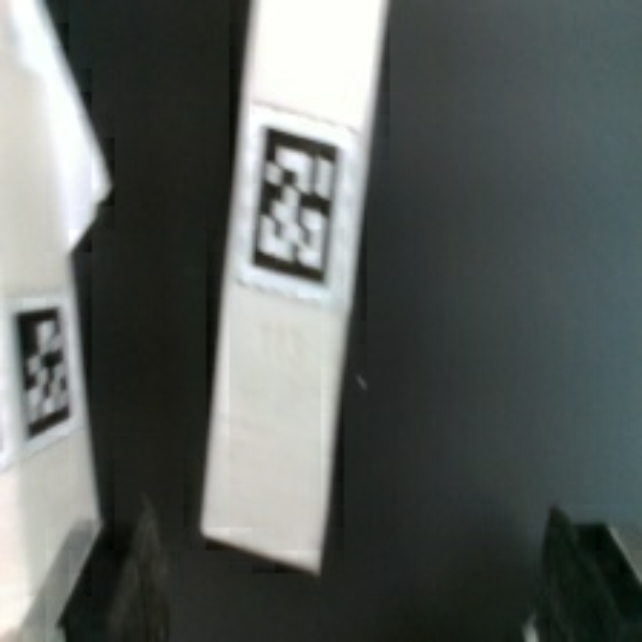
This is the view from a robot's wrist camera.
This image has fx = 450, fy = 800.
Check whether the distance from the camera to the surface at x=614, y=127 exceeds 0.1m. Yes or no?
Yes
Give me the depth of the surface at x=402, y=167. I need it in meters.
0.139m
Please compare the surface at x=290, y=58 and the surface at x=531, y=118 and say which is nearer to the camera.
The surface at x=290, y=58
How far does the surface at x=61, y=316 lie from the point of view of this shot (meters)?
0.143m
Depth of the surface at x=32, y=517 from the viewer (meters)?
0.123m
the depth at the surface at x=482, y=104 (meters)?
0.136m
